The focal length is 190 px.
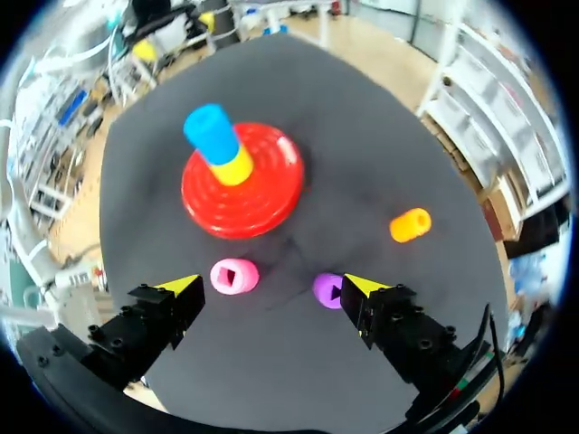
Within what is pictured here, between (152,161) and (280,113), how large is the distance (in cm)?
25.4

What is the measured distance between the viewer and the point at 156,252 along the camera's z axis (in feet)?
0.792

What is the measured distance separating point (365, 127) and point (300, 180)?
0.153 metres

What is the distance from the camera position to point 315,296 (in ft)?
0.653

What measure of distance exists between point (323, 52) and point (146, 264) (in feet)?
1.931

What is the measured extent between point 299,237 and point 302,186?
0.066m

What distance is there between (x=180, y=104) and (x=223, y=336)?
0.456m

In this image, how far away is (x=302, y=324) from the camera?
19.4 cm

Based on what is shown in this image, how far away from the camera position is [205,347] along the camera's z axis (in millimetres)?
193

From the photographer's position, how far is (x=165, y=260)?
0.774ft

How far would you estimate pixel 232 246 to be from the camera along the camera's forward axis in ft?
0.760

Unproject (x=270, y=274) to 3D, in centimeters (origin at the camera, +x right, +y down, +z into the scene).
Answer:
(-0.9, 7.4, 21.7)

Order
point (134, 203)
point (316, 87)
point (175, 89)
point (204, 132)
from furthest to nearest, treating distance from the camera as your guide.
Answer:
point (175, 89) → point (316, 87) → point (134, 203) → point (204, 132)

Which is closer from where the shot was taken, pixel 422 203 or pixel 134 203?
pixel 422 203

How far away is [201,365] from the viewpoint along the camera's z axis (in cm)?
18.4

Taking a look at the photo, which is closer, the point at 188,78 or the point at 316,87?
the point at 316,87

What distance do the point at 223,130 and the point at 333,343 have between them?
0.258 m

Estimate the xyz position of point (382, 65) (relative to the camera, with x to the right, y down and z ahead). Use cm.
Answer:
(111.6, -157.9, 138.7)

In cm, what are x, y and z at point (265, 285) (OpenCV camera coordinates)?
(-1.6, 8.7, 21.3)

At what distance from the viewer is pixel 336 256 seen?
21.5 centimetres

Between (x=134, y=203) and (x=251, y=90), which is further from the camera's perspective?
(x=251, y=90)

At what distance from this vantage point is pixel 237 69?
0.359 metres

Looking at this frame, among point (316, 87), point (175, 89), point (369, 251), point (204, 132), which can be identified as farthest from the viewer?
point (175, 89)
